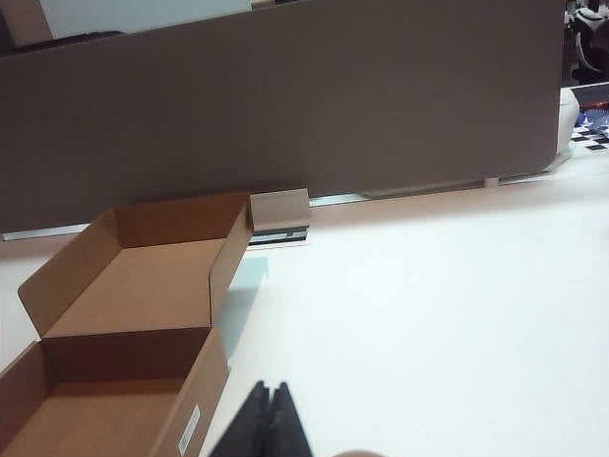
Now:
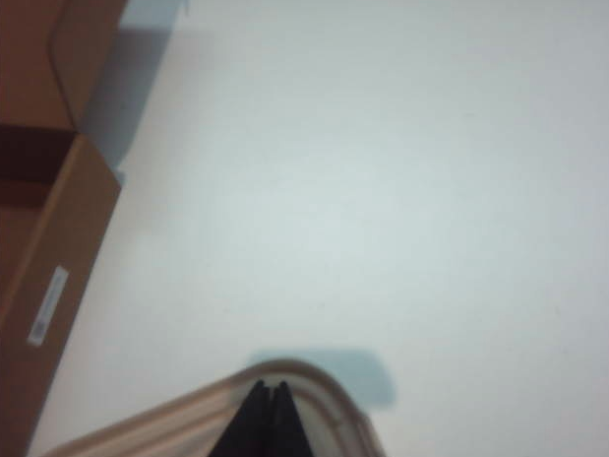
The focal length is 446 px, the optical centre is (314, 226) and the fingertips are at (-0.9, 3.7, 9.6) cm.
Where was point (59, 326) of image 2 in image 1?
[194, 446]
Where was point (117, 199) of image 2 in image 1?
[227, 379]
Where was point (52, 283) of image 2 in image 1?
[193, 415]
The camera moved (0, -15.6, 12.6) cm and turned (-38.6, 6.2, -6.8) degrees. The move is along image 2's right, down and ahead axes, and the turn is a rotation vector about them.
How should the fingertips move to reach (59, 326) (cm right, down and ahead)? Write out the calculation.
In image 1: (194, 446)
Lens distortion: small
Without the rotation = (194, 446) rotated by (38.6, -6.2, 6.8) degrees = (144, 113)
Disparity in y = 113 − 326 = -213 px
Pixels from centre = 113 − 226 = -113 px
Depth = (focal length × move down − pixels from centre × move ahead) ÷ disparity = (446 × (-15.6) − (-113) × 12.6) ÷ (-213) = (-6957.6 − (-1423.8)) ÷ (-213) = -5533.8 ÷ (-213) = 26.0 cm
Right of the camera ≈ -14.7 cm
Down from the camera ≈ 5.8 cm
Offset = (right, down, depth) − fingertips = (-14.7, 5.8, 26.0) − (-0.9, 3.7, 9.6) = (-13.8, 2.1, 16.4) cm
Is that point where the fingertips would close? no
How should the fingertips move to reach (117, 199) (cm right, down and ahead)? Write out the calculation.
In image 1: (227, 379)
Lens distortion: small
Without the rotation = (227, 379) rotated by (38.6, -6.2, 6.8) degrees = (173, 51)
Disparity in y = 51 − 199 = -148 px
Pixels from centre = 51 − 226 = -175 px
Depth = (focal length × move down − pixels from centre × move ahead) ÷ disparity = (446 × (-15.6) − (-175) × 12.6) ÷ (-148) = (-6957.6 − (-2205)) ÷ (-148) = -4752.6 ÷ (-148) = 32.1 cm
Right of the camera = (x − centre x) × depth ÷ focal length = (117 − 314) × 32.1 ÷ 446 = -14.2 cm
Down from the camera = (y − centre y) × depth ÷ focal length = (199 − 226) × 32.1 ÷ 446 = -1.9 cm
Offset = (right, down, depth) − fingertips = (-14.2, -1.9, 32.1) − (-0.9, 3.7, 9.6) = (-13.3, -5.6, 22.5) cm
Is that point where the fingertips would close? no
